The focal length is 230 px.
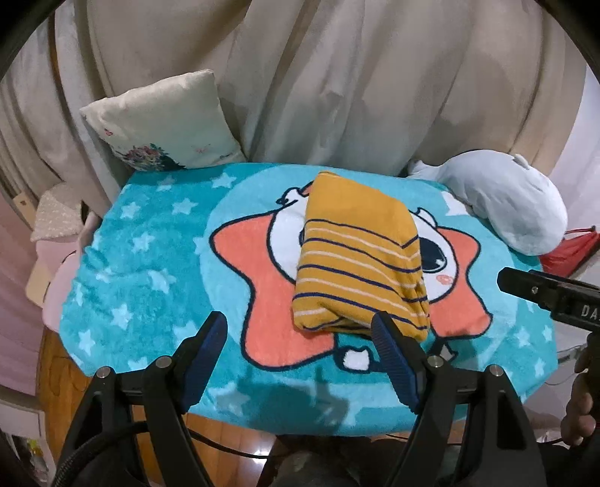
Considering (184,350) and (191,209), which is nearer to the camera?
(184,350)

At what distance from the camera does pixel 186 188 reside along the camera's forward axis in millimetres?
459

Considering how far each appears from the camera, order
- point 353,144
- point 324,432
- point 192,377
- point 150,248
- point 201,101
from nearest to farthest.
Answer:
point 192,377 < point 324,432 < point 201,101 < point 150,248 < point 353,144

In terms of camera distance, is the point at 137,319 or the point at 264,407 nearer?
the point at 264,407

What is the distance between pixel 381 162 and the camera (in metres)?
0.52

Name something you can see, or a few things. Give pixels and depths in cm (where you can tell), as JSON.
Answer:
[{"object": "turquoise cartoon blanket", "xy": [149, 262], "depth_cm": 36.0}, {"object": "pale blue plush toy", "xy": [506, 202]}, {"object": "cream cushion", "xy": [164, 124], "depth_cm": 31.9}]

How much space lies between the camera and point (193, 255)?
372mm

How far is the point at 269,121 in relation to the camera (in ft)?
1.50

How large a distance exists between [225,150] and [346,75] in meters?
0.31

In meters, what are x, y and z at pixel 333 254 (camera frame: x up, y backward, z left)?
(-0.003, -0.303, -0.044)

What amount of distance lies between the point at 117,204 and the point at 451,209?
0.80m

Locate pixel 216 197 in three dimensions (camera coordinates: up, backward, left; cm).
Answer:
(11.1, -44.3, 17.1)

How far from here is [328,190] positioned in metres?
0.39

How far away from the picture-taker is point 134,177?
483 millimetres

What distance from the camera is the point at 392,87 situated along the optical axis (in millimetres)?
341

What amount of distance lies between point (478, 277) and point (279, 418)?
1.413 ft

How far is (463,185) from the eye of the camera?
0.42 metres

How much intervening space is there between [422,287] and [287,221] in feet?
0.83
